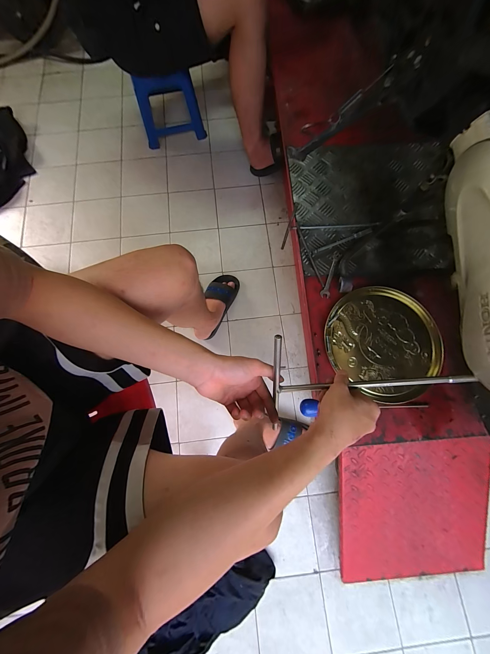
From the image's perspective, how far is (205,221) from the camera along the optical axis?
3.368 feet

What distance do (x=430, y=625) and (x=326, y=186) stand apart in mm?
1286

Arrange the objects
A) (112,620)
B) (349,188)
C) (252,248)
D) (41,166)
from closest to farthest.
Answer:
(112,620)
(349,188)
(252,248)
(41,166)

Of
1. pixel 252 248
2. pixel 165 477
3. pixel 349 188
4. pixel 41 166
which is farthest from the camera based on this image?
pixel 41 166

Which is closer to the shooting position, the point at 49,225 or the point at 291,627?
the point at 291,627

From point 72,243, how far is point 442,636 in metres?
1.779

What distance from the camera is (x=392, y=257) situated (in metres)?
0.628

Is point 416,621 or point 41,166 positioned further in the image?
point 41,166

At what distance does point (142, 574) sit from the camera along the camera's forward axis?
223 millimetres

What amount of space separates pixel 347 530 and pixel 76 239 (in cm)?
137.7

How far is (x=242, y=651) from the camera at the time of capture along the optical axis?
26.61 inches

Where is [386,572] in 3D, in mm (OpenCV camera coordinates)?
(417, 723, 718)

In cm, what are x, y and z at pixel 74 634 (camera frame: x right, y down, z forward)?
(-12.2, 22.0, 17.5)

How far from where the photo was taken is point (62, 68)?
127.7 cm

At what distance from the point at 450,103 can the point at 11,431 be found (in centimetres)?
69.2

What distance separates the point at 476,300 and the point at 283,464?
32.4 cm

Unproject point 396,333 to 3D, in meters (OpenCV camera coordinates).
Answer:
(0.352, 0.015, 0.567)

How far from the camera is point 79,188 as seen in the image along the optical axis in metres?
1.067

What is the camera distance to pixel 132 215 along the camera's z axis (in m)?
1.014

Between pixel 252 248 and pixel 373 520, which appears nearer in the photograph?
pixel 373 520

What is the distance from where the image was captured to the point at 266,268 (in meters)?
0.972

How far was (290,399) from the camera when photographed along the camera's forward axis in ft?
2.713

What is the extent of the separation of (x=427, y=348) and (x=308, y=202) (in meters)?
0.469
